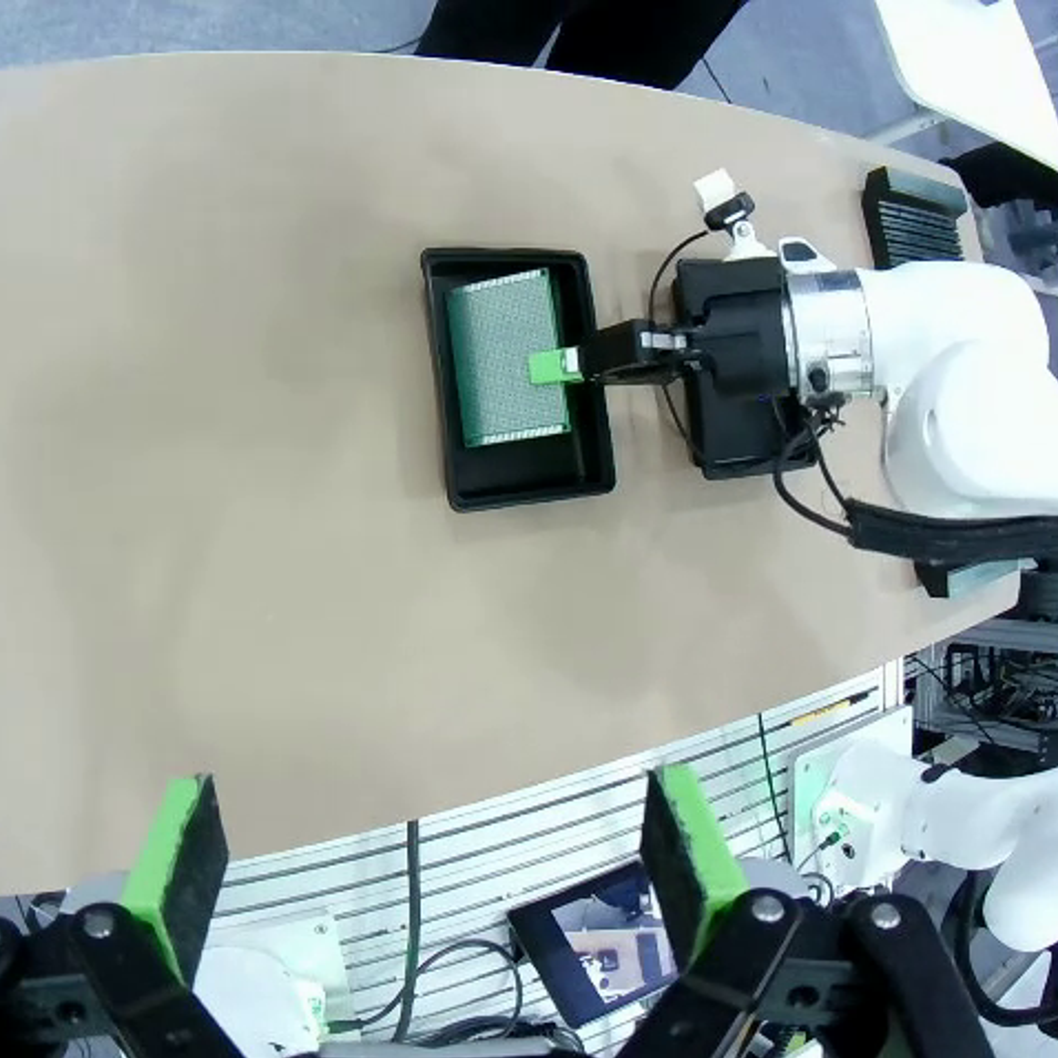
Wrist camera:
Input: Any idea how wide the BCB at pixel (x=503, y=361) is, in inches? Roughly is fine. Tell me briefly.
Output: The BCB at pixel (x=503, y=361) measures 3 inches across.
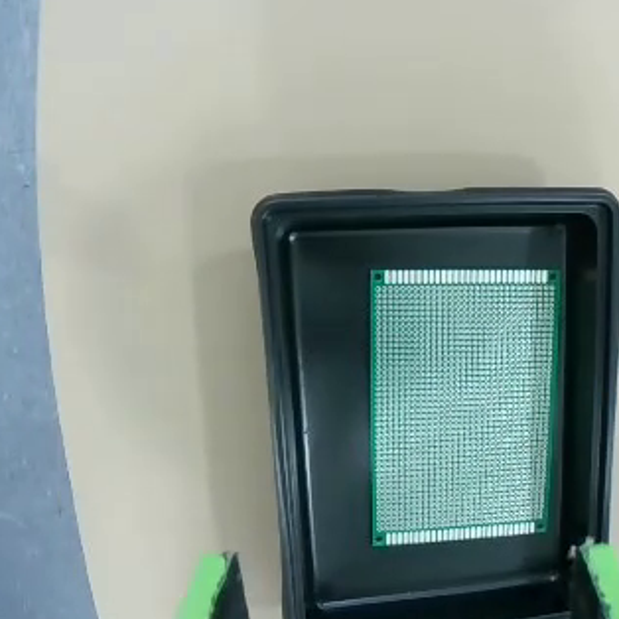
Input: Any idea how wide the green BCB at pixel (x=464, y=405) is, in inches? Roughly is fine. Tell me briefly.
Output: The green BCB at pixel (x=464, y=405) measures 3 inches across.
